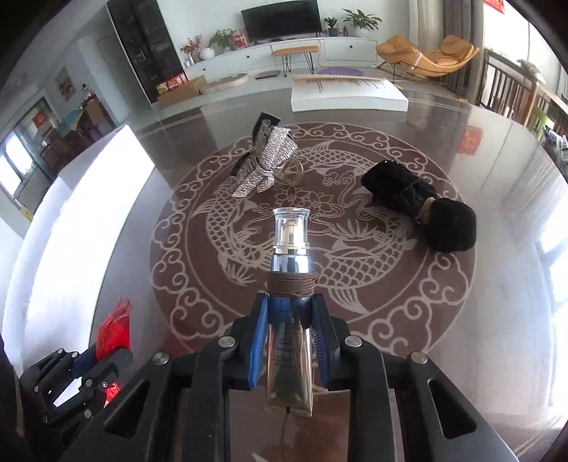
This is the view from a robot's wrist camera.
Give the depth of the surface at column 317, row 100 relative to the camera.

30.7 centimetres

Looking from the camera, how much further away is the surface at column 190, row 132 than the surface at column 279, row 300?

26.2 centimetres

Say whether the surface at column 426, row 204 is located less than 30 centimetres from the camera that shot this.

Yes

How far off is the surface at column 348, row 242 from whoever took this picture?

18.4 centimetres

Give the depth of the surface at column 116, row 189 relative to the camera.

23.4 centimetres

In this picture, how far from the camera is the surface at column 414, row 80?

150.9 centimetres

